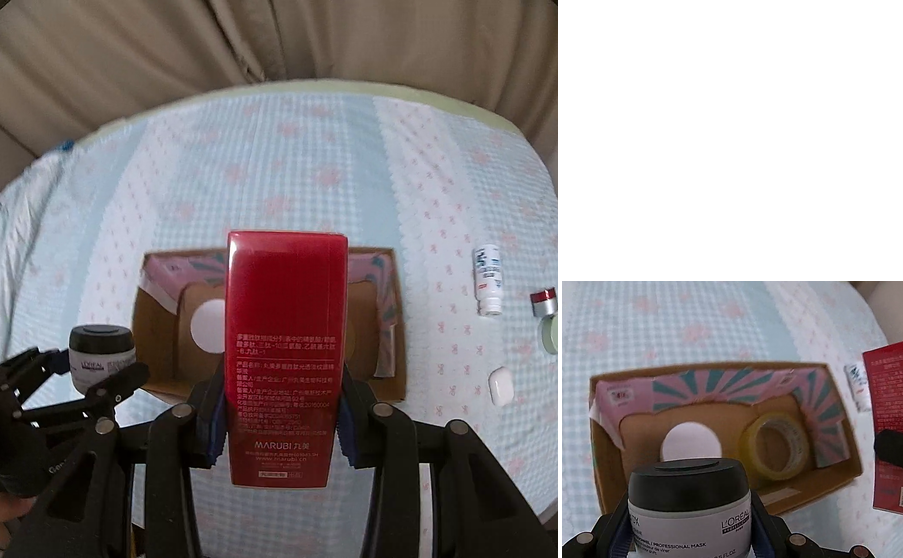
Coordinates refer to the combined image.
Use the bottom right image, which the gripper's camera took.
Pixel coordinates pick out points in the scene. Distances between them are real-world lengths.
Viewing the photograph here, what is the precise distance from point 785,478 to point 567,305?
0.50 meters

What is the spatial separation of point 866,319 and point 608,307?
2.575 feet

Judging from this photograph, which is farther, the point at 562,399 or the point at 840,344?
the point at 840,344

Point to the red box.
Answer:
(897, 391)

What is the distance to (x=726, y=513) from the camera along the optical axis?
0.08 metres

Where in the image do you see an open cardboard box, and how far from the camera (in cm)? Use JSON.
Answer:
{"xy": [814, 497], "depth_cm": 24.0}

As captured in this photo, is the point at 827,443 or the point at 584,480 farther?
the point at 827,443

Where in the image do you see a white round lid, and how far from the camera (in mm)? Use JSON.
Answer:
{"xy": [690, 441], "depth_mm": 260}

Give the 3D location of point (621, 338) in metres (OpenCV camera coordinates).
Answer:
(-0.180, -0.142, 0.332)

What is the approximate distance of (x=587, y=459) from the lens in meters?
0.26

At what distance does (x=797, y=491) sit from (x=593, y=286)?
52.3 centimetres

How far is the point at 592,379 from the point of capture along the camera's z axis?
0.658 ft

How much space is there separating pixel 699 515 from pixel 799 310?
0.56m

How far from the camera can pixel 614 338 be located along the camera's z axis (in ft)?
1.08

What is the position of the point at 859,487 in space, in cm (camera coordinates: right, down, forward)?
(26.5, 12.8, 39.7)

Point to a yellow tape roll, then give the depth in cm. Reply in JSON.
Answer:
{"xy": [775, 445], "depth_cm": 35.1}

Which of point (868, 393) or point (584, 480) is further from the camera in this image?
point (868, 393)

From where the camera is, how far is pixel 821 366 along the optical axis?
31.9 centimetres

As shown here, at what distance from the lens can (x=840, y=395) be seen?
1.013 ft

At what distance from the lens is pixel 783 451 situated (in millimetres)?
354

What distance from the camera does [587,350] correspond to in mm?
305
